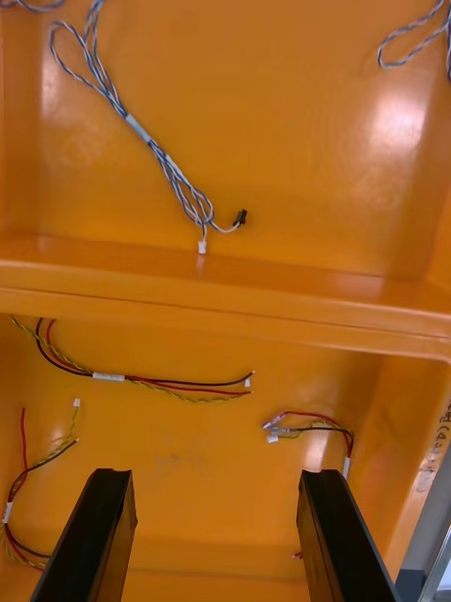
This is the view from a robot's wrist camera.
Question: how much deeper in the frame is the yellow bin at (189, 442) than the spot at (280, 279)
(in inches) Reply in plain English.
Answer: 2.9 inches behind.

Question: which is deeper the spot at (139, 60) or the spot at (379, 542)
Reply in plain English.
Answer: The spot at (379, 542) is further.

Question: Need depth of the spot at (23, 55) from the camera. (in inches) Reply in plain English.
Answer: About 8.7 inches from the camera.

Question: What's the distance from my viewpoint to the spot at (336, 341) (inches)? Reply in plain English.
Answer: The camera is 8.5 inches from the spot at (336, 341).

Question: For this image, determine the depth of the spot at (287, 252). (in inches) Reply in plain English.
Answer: The camera is 10.4 inches from the spot at (287, 252).

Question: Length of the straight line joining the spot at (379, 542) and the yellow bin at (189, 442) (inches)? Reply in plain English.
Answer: My estimate is 6.6 inches.

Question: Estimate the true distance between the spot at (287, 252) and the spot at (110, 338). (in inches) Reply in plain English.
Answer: Close to 5.7 inches.

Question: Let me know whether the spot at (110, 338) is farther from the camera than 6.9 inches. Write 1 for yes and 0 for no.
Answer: 1

